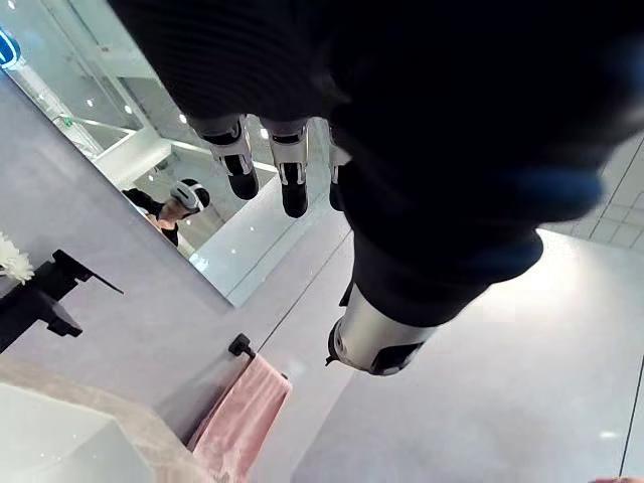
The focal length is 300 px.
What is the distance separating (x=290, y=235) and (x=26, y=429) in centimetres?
70.1

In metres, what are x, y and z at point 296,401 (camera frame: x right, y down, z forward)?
(-0.129, 0.572, 1.161)

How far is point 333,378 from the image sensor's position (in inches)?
53.01

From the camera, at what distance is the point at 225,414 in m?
0.889

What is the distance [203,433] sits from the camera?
837 millimetres

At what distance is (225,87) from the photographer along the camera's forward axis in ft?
0.256

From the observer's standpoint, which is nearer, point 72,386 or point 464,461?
point 72,386

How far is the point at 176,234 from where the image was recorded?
68.6cm

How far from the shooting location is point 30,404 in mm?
425

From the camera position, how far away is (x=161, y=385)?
747mm

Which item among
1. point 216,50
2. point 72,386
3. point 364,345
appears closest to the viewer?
point 216,50

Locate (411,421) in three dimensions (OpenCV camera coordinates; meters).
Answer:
(0.343, 0.720, 1.299)

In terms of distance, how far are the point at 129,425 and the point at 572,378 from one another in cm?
158.8

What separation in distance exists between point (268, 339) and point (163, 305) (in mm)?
388

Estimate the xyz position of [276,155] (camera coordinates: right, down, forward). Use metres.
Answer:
(-0.028, -0.050, 0.160)

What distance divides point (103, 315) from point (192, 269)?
0.196 m

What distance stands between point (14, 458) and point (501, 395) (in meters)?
1.495

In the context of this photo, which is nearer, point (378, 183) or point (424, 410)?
point (378, 183)

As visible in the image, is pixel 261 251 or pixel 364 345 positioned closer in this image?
pixel 364 345

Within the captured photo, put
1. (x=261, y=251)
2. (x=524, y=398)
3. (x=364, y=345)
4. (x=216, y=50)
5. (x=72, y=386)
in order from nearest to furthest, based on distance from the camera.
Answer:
(x=216, y=50), (x=364, y=345), (x=72, y=386), (x=261, y=251), (x=524, y=398)

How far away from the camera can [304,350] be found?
112.7 centimetres

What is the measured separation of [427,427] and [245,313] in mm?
933

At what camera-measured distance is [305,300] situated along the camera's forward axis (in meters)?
1.095
